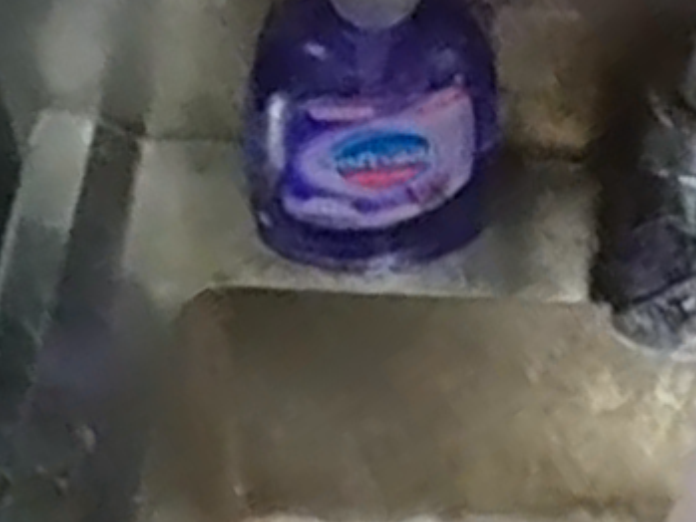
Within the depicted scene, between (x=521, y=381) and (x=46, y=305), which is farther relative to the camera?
(x=521, y=381)

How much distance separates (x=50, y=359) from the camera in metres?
0.58

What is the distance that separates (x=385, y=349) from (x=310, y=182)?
130 mm

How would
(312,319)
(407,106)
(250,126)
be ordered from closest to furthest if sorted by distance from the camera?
1. (407,106)
2. (250,126)
3. (312,319)

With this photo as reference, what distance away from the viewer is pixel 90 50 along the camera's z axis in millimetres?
625

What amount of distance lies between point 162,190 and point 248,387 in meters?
0.12

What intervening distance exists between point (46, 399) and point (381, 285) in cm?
14.3

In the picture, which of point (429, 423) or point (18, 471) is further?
point (429, 423)

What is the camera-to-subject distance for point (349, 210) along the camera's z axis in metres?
0.57

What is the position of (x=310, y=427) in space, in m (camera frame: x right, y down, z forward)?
(-0.019, 0.083, 0.736)

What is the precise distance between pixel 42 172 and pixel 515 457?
0.28 metres

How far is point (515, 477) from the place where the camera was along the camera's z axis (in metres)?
0.77

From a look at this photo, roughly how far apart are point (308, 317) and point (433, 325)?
2.16 inches

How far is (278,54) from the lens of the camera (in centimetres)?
54.4

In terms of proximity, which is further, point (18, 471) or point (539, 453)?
point (539, 453)

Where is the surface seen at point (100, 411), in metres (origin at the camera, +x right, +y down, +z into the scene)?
(-0.097, 0.059, 0.579)

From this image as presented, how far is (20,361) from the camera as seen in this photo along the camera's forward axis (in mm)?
572

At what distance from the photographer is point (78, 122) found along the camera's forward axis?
62.8cm

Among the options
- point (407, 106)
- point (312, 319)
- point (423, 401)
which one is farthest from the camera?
point (423, 401)

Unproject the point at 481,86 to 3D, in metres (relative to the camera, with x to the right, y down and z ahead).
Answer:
(0.050, -0.065, 0.546)

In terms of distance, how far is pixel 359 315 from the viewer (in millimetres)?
637

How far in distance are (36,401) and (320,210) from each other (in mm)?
131

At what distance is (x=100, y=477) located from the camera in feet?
1.88
